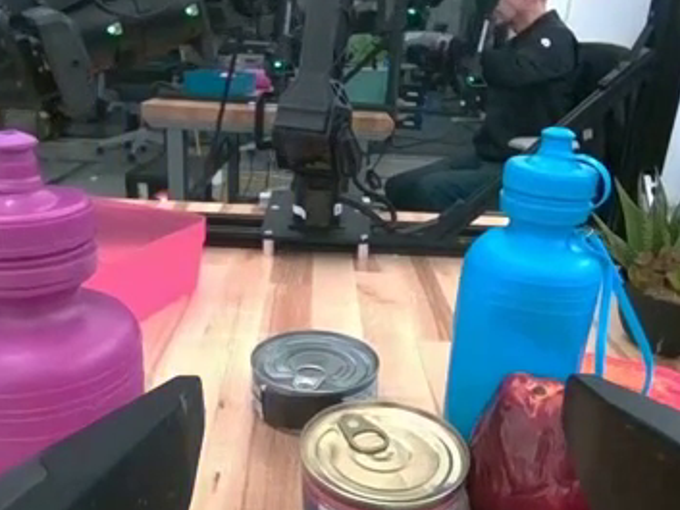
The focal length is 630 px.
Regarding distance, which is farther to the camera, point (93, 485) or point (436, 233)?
point (436, 233)

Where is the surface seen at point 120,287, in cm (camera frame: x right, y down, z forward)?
(-16.8, 2.6, 47.7)

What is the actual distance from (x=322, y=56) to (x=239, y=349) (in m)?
0.340

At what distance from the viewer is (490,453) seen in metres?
0.292

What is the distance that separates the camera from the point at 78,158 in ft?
12.729

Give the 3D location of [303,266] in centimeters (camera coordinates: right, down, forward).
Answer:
(-3.9, 1.3, 66.7)

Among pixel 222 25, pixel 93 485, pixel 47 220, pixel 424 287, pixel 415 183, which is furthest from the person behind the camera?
pixel 415 183

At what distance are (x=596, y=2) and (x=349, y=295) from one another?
3.830 meters

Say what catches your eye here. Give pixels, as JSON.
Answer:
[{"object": "person", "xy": [536, 58]}]

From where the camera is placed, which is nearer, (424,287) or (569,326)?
(569,326)

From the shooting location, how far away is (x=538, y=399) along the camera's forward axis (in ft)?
0.947

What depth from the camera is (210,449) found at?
368 mm

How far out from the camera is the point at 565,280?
1.019ft

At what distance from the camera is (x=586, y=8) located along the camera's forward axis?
3.792 meters

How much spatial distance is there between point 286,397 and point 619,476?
12.02 inches

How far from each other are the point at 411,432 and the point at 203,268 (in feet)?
1.225

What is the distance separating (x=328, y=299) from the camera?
0.588m

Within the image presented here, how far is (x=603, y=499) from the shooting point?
9.3cm
